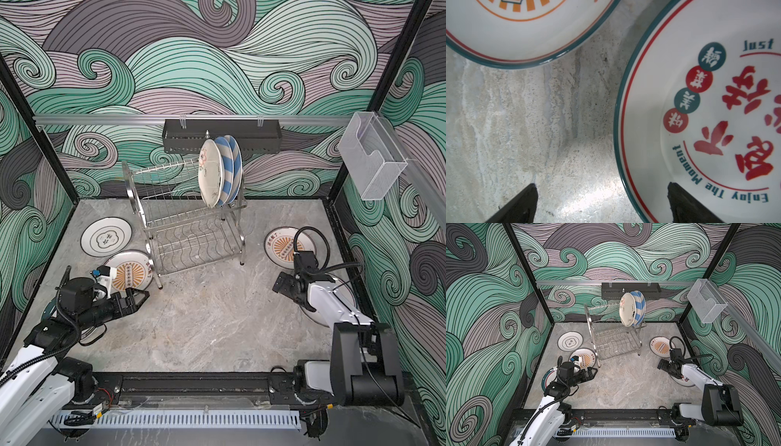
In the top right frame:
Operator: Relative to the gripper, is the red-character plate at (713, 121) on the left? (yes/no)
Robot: no
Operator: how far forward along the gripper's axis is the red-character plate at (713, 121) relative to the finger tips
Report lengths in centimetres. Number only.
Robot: 2.6
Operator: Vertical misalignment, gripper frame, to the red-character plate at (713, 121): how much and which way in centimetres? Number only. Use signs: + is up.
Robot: 3.8
